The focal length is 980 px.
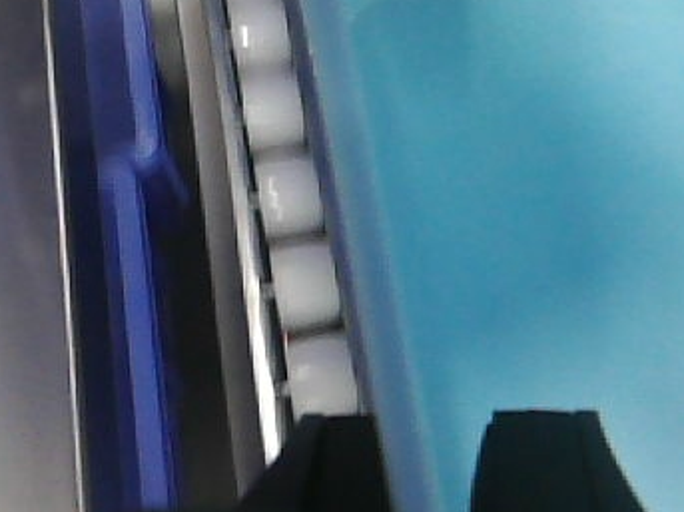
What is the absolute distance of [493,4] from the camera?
21.8 cm

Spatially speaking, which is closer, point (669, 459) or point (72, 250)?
point (669, 459)

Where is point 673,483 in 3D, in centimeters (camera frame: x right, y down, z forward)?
(6.6, 4.5, 19.5)

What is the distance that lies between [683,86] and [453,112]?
50 mm

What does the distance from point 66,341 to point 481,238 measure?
15.4cm

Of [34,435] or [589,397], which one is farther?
[34,435]

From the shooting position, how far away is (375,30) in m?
0.227

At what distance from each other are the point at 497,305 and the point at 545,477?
0.116 m

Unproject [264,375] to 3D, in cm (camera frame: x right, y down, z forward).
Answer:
(-2.0, 3.2, 26.7)

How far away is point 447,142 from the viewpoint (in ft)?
0.710

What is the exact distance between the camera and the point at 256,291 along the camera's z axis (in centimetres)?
28.1

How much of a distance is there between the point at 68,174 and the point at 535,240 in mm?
184

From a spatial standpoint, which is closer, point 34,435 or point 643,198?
point 643,198

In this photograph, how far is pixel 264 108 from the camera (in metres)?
0.346

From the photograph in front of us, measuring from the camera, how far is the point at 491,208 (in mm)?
211

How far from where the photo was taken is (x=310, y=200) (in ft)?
1.003

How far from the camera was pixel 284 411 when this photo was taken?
26.2 centimetres

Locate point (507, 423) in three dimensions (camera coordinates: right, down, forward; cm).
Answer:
(1.7, 1.8, 10.4)

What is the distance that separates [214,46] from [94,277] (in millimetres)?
96

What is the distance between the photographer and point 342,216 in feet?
0.765

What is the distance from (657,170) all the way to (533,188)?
0.026 meters
